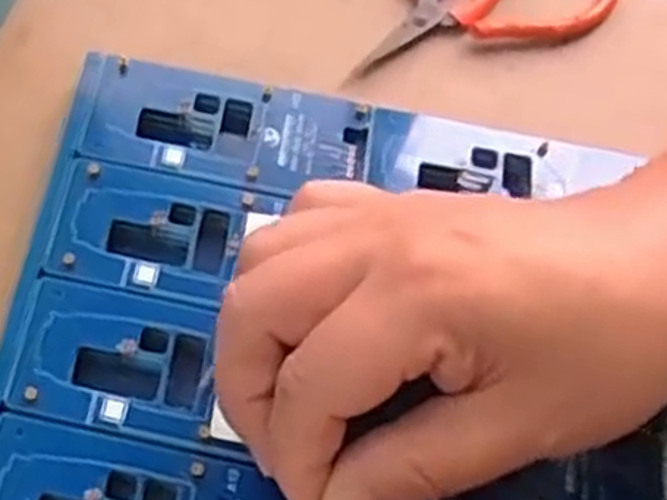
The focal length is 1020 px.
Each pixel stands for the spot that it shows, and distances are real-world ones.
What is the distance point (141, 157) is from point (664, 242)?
0.152 metres

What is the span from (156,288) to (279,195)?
4.9 centimetres

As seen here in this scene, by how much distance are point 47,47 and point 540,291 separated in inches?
7.87

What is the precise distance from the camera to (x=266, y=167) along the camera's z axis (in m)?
0.323

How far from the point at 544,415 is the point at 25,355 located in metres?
0.137

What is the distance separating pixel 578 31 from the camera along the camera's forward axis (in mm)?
382

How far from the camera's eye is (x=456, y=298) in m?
0.235

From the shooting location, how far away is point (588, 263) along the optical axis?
0.246 metres

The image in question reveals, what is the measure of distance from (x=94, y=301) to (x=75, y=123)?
0.205 ft

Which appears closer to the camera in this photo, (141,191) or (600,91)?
(141,191)

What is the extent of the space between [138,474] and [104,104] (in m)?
0.118

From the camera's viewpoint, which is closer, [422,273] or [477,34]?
[422,273]

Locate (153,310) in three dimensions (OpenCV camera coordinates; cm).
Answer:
(-5.2, 1.7, 29.6)

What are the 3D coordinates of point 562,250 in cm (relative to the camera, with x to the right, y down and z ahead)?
(5.1, -0.1, 24.7)

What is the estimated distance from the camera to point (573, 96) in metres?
0.364

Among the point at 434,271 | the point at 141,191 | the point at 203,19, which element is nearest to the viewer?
the point at 434,271

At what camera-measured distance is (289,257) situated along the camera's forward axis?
10.34 inches

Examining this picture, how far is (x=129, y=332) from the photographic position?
0.956 ft

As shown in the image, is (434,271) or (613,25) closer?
(434,271)

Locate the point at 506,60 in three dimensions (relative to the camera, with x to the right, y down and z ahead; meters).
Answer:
(0.061, -0.068, 0.373)

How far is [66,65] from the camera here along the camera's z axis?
348 mm

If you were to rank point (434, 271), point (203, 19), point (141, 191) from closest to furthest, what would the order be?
point (434, 271) → point (141, 191) → point (203, 19)

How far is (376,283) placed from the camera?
243 millimetres
